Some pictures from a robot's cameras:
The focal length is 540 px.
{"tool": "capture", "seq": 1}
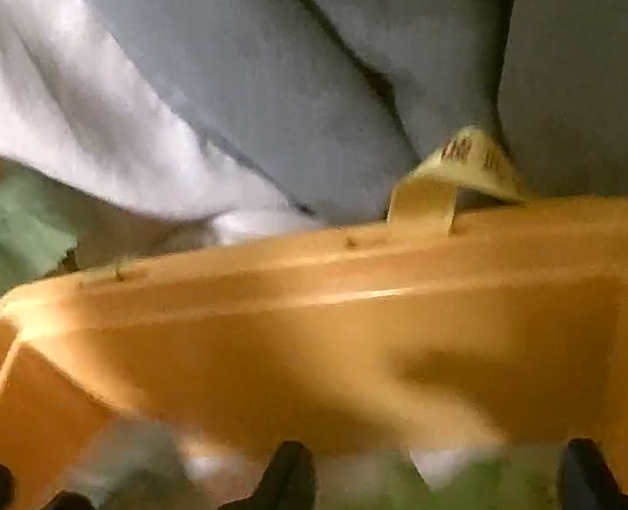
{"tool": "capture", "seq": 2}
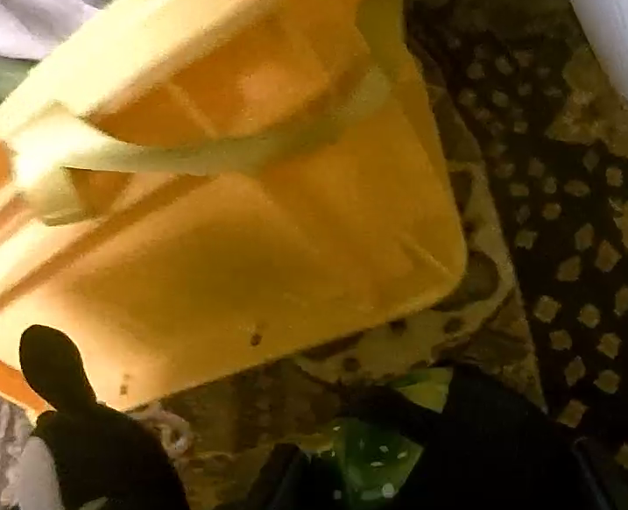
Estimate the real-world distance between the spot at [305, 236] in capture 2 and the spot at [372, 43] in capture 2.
7.2cm.
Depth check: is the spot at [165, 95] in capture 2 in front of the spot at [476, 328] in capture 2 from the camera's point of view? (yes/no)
Yes.
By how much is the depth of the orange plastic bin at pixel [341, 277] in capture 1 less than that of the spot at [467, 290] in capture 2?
4.1cm.
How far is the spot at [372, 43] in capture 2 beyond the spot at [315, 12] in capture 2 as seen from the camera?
4.1cm.
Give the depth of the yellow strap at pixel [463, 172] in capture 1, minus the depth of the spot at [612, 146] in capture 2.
-6.9cm.
